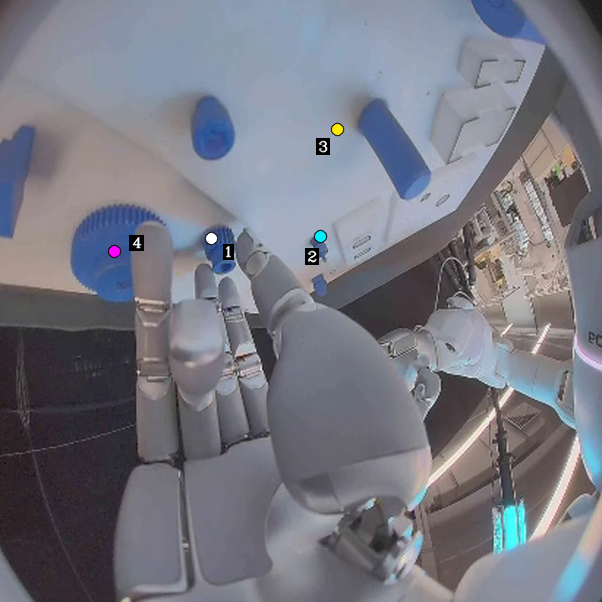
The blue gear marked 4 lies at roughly 6.9 centimetres from the camera.
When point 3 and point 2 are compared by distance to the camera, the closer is point 3.
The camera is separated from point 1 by 11.6 centimetres.
